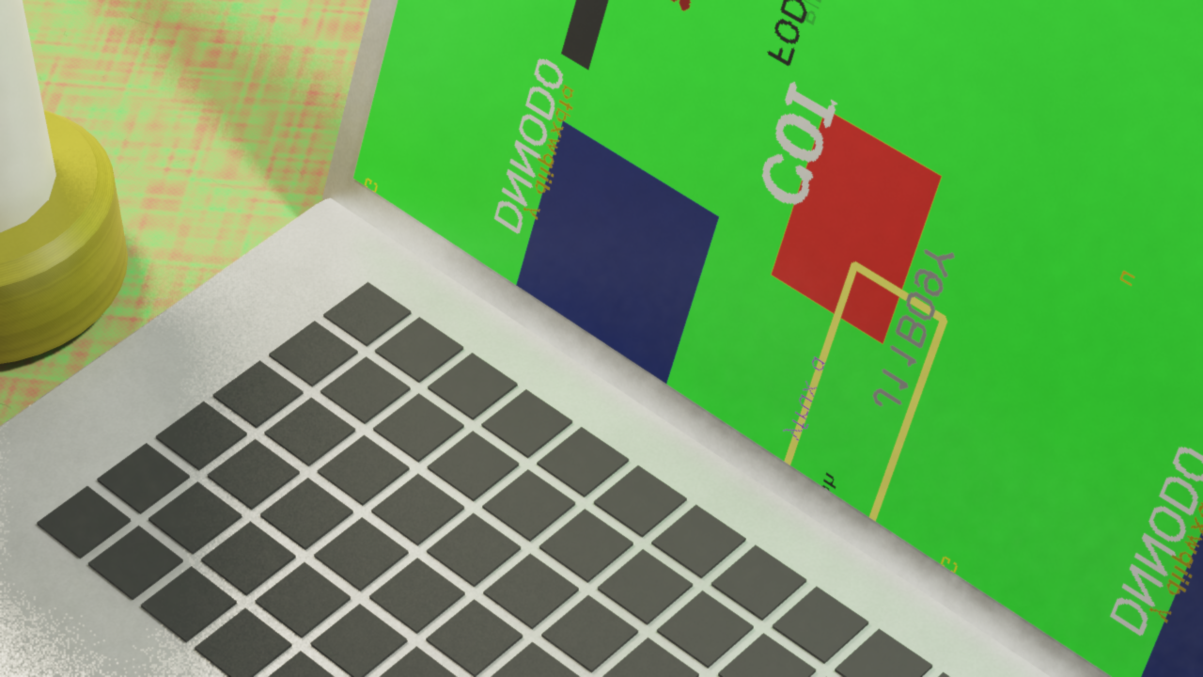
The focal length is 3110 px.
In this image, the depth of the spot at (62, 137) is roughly 32.0 inches.
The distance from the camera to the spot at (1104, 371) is 27.0 inches.
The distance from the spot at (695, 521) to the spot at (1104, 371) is 4.5 inches.
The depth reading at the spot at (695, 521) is 29.4 inches.
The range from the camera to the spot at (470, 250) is 31.5 inches.
